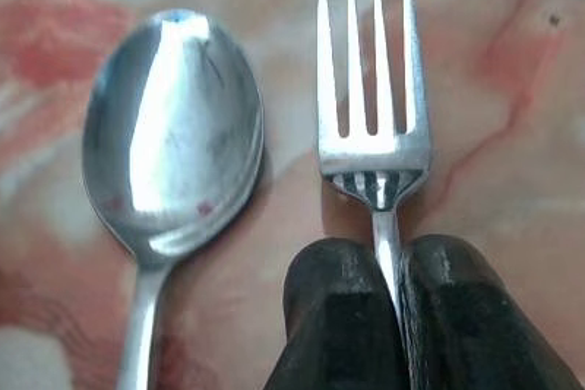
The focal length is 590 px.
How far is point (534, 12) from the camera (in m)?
0.16
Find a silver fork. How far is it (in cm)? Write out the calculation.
Location: (379, 168)
Edge pixels: (318, 146), (430, 146)
Apparent size = 430 − 318 = 112 px
Real size ≈ 2.6 cm
Depth = focal length × real size / apparent size = 590 × 2.6 / 112 = 13.7 cm
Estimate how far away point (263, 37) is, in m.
0.17
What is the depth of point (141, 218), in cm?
11.9
